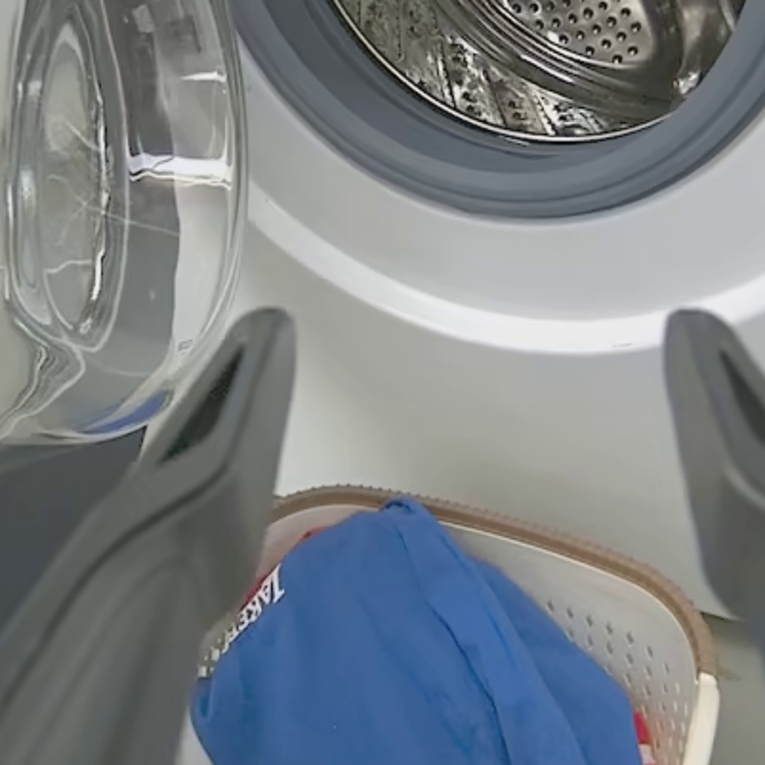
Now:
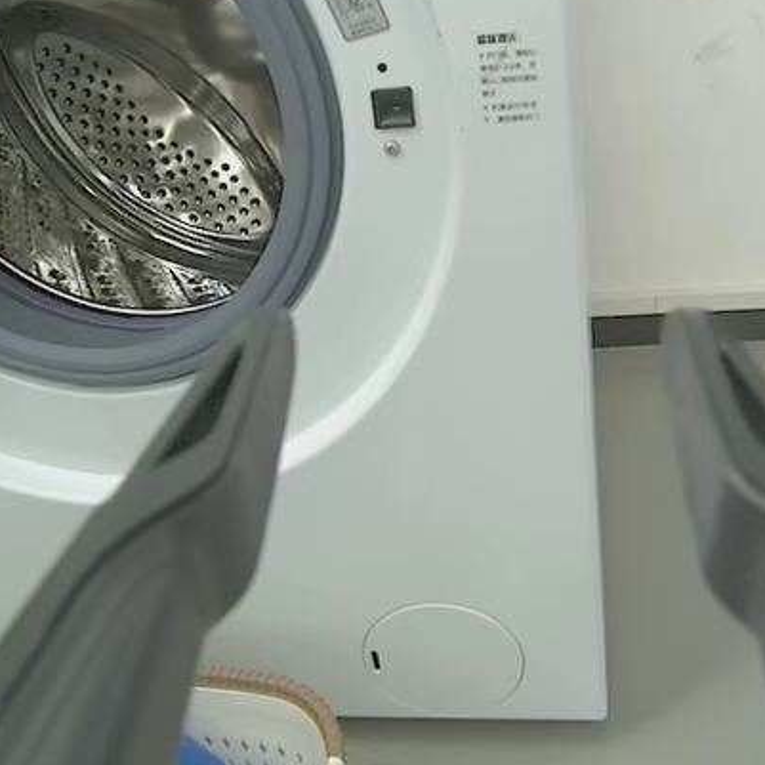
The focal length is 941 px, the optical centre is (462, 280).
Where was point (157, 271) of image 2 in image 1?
[520, 95]
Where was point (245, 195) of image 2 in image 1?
[625, 17]
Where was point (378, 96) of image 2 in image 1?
out of view
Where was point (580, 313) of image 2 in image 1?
out of view
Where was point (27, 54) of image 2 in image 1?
out of view
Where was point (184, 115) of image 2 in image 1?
out of view
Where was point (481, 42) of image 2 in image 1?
out of view
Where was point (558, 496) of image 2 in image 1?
out of view
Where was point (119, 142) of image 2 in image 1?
out of view
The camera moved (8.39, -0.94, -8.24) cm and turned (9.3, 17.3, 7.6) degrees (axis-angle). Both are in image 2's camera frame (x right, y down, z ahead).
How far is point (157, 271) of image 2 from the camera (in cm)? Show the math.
In image 1: (520, 95)
Lens distortion: small
With the camera's turn undone = (520, 95) rotated by (-9.3, -17.3, -7.6) degrees = (218, 261)
Parallax in x = 218 - 157 = 61 px
Pixels from centre = 218 - 462 = -244 px
Depth = (focal length * move right - pixels from centre * move ahead) / parallax = (941 * 8.39 - (-244) * (-8.24)) / 61 = (7894.99 - 2010.56) / 61 = 5884.43 / 61 = 96.5 cm
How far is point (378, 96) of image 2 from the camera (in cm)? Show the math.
In image 1: out of view, so can't triangulate
Estimated depth: about 50.5 cm
